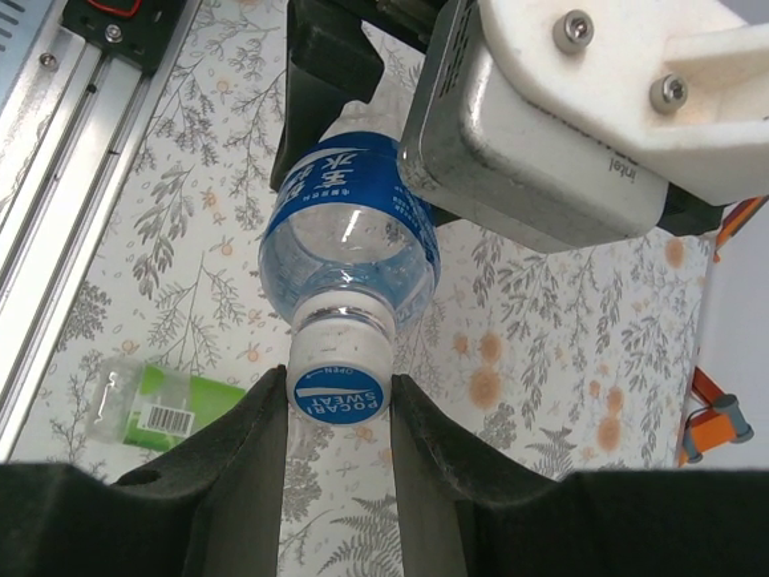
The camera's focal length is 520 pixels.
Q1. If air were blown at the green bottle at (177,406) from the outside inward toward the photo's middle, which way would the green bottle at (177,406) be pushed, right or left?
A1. right

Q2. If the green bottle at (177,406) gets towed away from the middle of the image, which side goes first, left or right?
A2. left

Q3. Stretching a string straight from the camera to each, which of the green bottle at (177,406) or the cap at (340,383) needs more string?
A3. the green bottle

